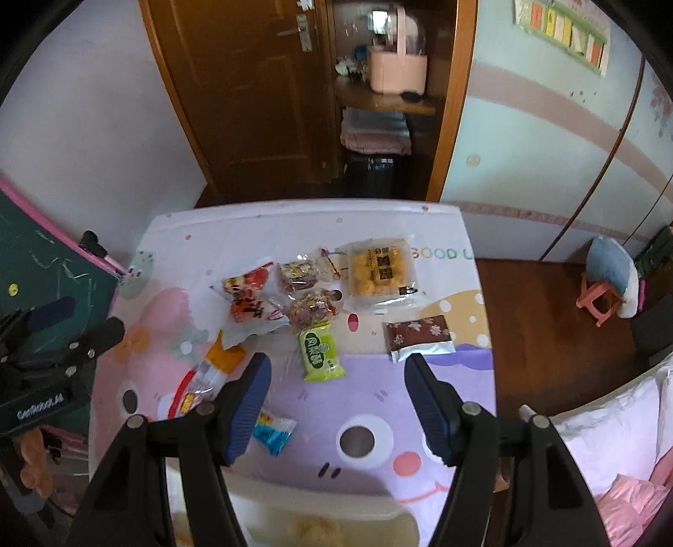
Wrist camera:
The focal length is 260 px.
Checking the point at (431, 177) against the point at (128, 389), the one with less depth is the point at (128, 389).
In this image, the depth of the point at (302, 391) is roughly 29.2 centimeters.
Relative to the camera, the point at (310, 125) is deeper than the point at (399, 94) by 50.2 centimeters.
